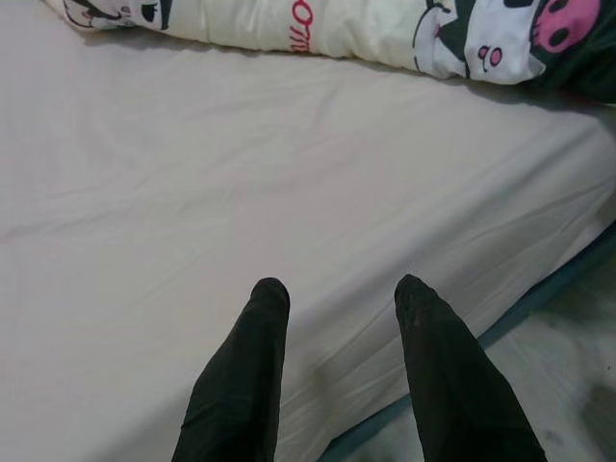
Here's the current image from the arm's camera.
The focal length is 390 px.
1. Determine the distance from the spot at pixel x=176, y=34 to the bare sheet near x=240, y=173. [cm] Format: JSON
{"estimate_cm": 22.9}
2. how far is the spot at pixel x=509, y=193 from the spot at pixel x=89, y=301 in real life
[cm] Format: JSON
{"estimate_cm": 29.0}
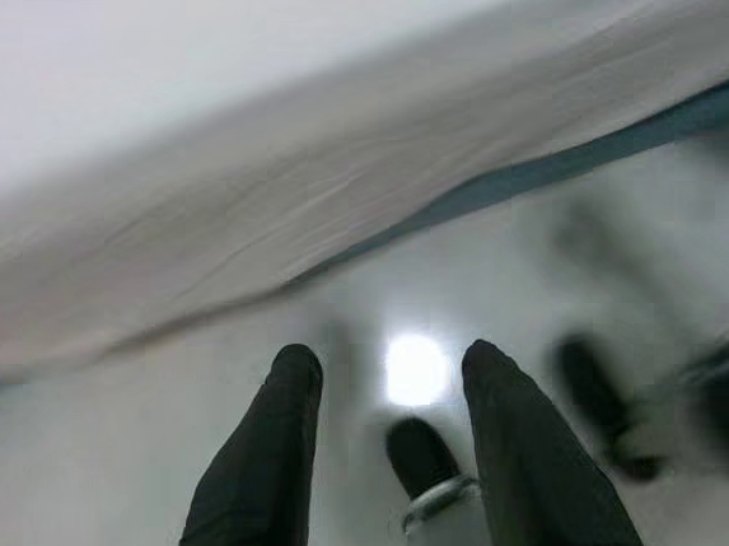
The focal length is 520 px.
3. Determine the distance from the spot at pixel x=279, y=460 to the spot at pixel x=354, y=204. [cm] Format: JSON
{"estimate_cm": 24.6}
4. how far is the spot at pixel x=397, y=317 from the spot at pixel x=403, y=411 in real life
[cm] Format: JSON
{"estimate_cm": 11.6}
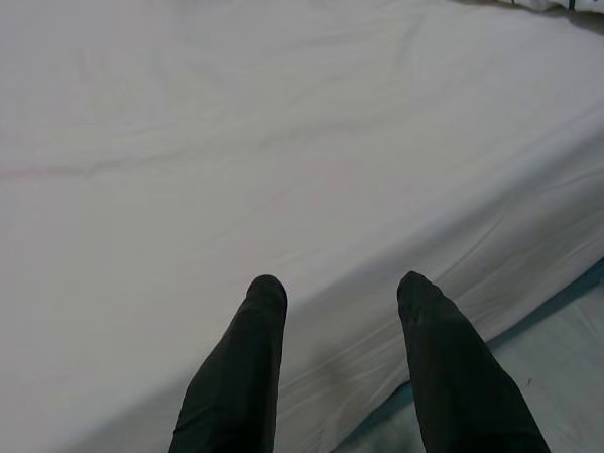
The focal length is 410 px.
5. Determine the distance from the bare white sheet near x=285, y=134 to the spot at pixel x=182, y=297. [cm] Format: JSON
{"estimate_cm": 13.2}
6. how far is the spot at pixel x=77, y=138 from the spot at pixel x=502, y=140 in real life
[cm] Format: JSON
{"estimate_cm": 34.0}
